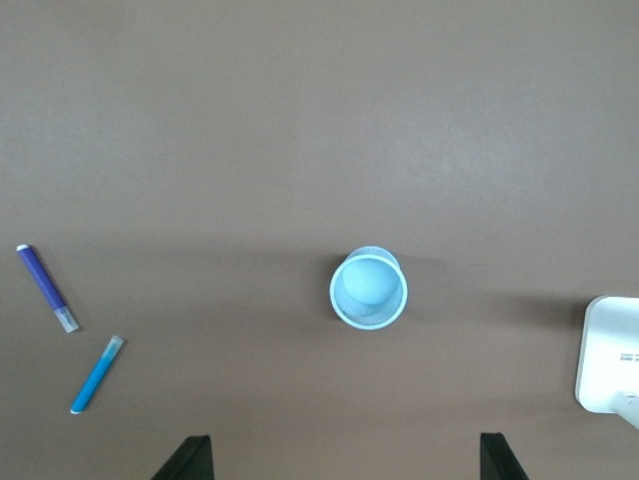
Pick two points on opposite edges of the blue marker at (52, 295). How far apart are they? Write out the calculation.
True size ≈ 13.3 cm
Edges: (21, 244), (74, 330)
Size in the image = √((74 − 21)² + (330 − 244)²) = 101 px
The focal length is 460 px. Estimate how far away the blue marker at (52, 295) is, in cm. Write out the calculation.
Depth = focal length × true size / size in the image = 460 × 13.3 / 101 = 60.6 cm
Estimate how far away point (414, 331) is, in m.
0.63
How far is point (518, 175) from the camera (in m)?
0.59
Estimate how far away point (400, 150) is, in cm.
58.6
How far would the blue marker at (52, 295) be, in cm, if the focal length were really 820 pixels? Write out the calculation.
Depth = focal length × true size / size in the image = 820 × 13.3 / 101 = 108.0 cm
